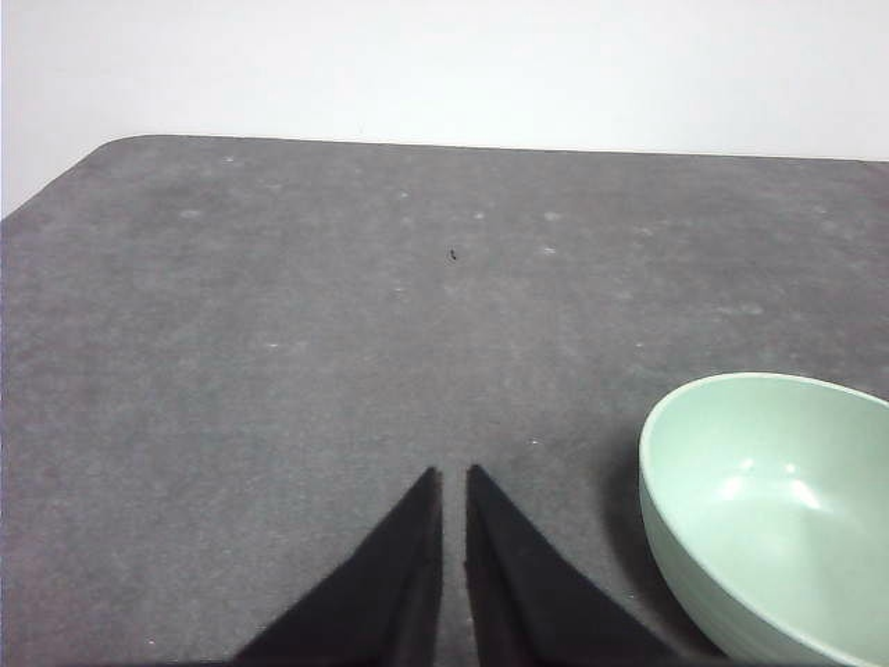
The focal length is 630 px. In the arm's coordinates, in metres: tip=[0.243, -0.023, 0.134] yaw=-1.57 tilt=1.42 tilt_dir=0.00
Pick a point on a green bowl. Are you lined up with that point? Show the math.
Green bowl: at (771, 516)
Where the gripper would land, going straight down: below the image
Error right in the image ≈ 0.138 m
Error up in the image ≈ 0.106 m
Image right, in the arm's axes = (cos(yaw), sin(yaw)) = (cos(-1.57), sin(-1.57)) = (0.001, -1.000)
Image up, in the arm's axes = (-sin(yaw), cos(yaw)) = (1.000, 0.001)
Move = error right × image right + error up × image up = 0.138 × (0.001, -1.000) + 0.106 × (1.000, 0.001) = (0.106, -0.138) m
Goal = tip + move = (0.243, -0.023) + (0.106, -0.138) = (0.349, -0.161) m
Distance to move = √(0.106² + (-0.138)²) = 0.174 m
Lined up (within 0.02 m)? 0.174 ≥ 0.02, so no
